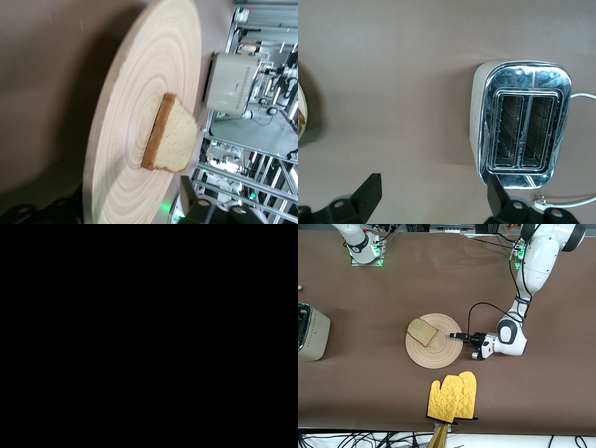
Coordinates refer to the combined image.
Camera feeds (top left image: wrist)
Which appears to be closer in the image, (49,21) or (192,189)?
(49,21)

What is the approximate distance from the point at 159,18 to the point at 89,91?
0.088 m

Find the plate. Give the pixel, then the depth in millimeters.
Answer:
[140,116], 209 millimeters

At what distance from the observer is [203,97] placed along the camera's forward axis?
800 mm

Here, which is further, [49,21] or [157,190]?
[157,190]

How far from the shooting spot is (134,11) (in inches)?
6.89

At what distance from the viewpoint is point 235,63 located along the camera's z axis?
689 millimetres

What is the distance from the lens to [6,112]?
95 millimetres

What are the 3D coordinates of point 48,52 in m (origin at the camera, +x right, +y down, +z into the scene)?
(-0.061, -0.037, 0.107)

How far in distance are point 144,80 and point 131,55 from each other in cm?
7.4

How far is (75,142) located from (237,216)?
0.403 ft

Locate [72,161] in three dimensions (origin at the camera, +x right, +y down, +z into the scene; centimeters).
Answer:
(-6.4, 3.9, 14.8)

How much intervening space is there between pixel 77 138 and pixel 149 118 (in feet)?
0.332

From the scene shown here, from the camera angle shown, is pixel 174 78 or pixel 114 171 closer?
pixel 114 171

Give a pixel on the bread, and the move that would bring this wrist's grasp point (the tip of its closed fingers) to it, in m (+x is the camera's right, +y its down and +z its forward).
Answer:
(173, 135), offset (0.044, -0.030, 0.104)

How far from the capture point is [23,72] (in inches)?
3.83

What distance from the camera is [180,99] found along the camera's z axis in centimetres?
29.3

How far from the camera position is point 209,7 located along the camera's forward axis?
474 millimetres

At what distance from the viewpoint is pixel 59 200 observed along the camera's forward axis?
0.362 feet
